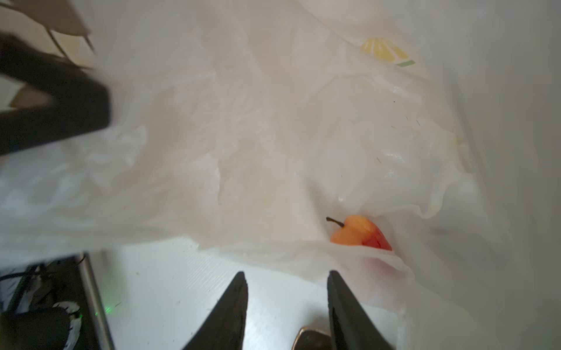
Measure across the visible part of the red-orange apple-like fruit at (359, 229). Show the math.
Physical size ≈ 3.0 cm
Edge pixels: (357, 244), (361, 215)
Size in the image = sqrt((361 - 357)^2 + (244 - 215)^2) = 29 px
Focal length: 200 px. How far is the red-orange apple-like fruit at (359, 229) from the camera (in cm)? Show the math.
Depth = focal length * physical size / size in the image = 200 * 3.0 / 29 = 20.7 cm
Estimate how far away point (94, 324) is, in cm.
26.2
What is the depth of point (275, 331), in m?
0.222
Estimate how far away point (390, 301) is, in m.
0.211
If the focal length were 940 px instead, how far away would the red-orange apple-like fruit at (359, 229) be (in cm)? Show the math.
Depth = focal length * physical size / size in the image = 940 * 3.0 / 29 = 97.2 cm
